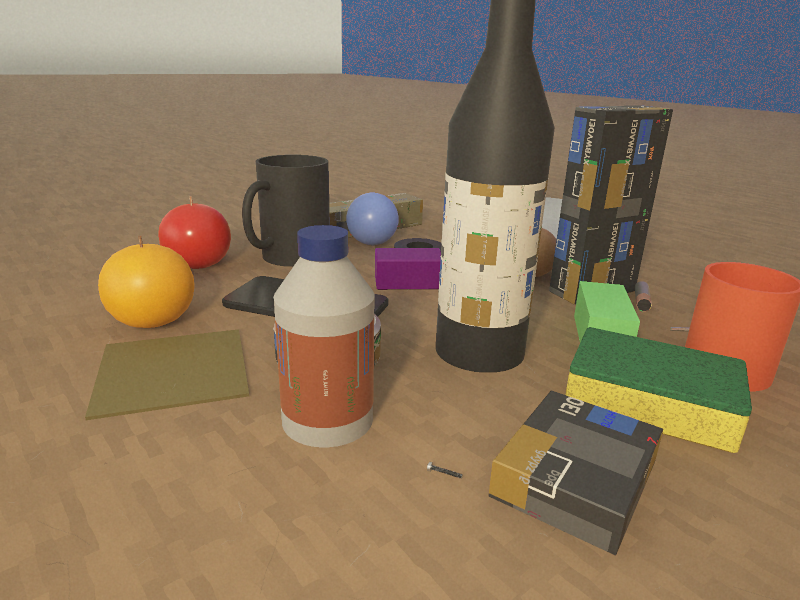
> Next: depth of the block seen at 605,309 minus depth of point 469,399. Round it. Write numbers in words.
six centimetres
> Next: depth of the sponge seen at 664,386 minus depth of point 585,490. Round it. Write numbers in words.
eight centimetres
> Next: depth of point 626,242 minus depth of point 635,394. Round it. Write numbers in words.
twenty centimetres
